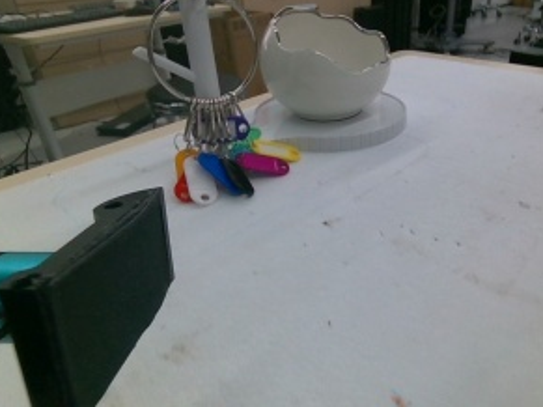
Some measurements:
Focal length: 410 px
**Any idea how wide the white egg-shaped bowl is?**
That'd be about 124 millimeters.

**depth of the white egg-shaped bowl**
Roughly 364 millimeters.

